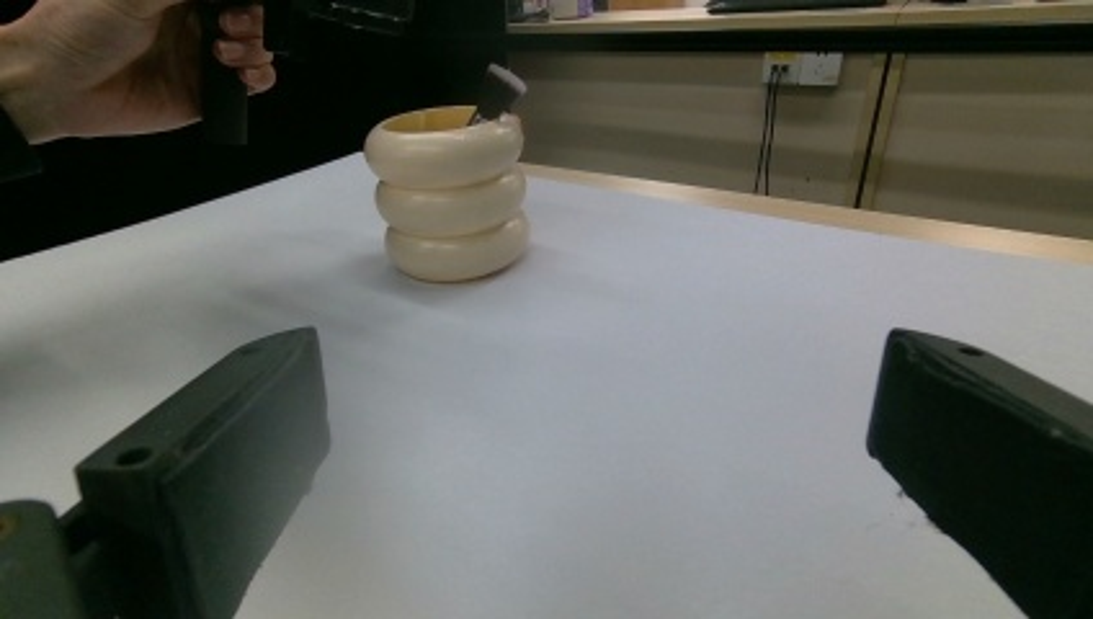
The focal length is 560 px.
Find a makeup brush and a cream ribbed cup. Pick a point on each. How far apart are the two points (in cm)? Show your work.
Makeup brush: pixel (503, 86), depth ≈ 34.6 cm
Cream ribbed cup: pixel (442, 161), depth ≈ 32.9 cm
Gap in the image plane ≈ 6.2 cm
Depth gap = 34.6 - 32.9 = 1.7 cm
Total distance = √(gap in the image plane² + depth gap²) = √(6.2² + 1.7²) = 6.4 cm
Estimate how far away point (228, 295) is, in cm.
38.3
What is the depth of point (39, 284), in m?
0.424
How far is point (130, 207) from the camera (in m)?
0.838
